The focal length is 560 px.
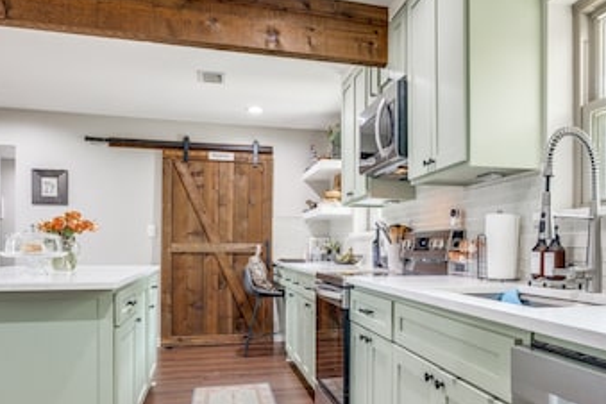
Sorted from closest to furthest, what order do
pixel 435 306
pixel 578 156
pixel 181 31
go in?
pixel 435 306, pixel 578 156, pixel 181 31

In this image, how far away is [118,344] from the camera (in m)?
2.76

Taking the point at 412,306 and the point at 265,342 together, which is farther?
the point at 265,342

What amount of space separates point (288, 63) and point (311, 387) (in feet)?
7.69

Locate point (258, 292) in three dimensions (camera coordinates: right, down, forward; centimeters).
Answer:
(-40, 86, 534)

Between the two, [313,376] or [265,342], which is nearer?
[313,376]

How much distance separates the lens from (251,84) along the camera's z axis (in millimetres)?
4908

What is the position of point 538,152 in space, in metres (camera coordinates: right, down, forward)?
(1.00, -0.21, 2.27)

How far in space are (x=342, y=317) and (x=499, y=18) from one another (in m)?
1.53

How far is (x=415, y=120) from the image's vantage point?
9.56 feet

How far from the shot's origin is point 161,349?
5754 mm

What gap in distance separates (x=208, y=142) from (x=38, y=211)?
70.3 inches

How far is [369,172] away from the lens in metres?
3.59

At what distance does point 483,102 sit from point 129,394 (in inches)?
92.0

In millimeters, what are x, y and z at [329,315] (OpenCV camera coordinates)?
(149, 614, 2984)

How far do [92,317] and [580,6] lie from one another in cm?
243

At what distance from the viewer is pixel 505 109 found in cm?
230

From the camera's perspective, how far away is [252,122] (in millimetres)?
6308

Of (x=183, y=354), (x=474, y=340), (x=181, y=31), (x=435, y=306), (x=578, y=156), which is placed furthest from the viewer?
(x=183, y=354)

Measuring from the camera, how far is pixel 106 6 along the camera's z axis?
314 cm

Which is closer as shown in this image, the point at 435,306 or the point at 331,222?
the point at 435,306

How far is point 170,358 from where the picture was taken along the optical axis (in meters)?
5.27

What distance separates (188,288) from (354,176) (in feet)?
9.10
